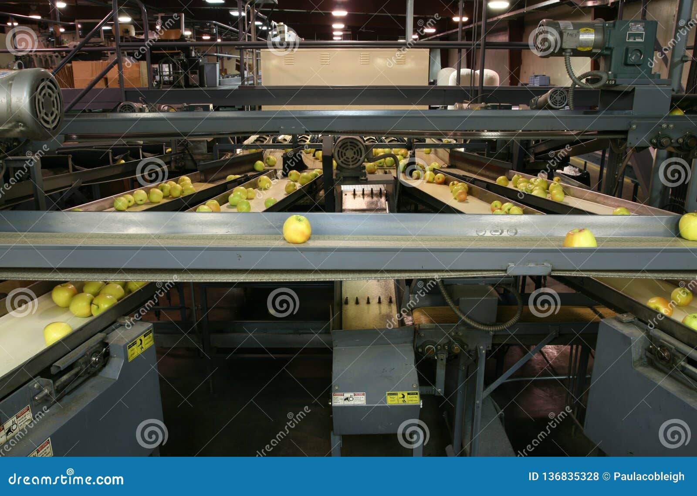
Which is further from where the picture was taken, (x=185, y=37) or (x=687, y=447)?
(x=185, y=37)

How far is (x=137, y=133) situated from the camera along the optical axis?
9.38ft

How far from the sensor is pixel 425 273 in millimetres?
1788

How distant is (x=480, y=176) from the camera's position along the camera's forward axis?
5.16 m

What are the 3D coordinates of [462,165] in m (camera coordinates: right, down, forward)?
(1.29, -0.93, 5.55)

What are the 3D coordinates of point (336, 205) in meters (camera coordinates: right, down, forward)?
(-0.09, -0.33, 3.79)

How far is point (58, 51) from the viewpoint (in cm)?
588

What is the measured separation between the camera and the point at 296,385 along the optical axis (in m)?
4.72

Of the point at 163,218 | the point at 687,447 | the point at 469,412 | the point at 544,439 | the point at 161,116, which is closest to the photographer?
the point at 687,447

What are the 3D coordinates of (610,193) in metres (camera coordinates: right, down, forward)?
(2.02, -0.42, 3.79)

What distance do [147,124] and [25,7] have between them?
43.8ft

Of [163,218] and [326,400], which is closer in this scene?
[163,218]

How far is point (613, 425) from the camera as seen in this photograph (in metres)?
1.93

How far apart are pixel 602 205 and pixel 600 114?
1.09 metres

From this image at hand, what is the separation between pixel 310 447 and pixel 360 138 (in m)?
2.42

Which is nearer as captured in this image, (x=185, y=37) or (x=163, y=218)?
(x=163, y=218)

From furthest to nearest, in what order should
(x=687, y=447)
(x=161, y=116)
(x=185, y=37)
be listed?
(x=185, y=37)
(x=161, y=116)
(x=687, y=447)

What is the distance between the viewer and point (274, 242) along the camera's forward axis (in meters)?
1.93

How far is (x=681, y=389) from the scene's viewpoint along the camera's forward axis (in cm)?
168

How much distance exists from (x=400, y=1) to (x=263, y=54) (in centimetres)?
664

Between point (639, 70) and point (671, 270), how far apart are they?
1615 millimetres

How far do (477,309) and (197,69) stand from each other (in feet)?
20.0

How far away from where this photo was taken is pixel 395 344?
8.79 ft
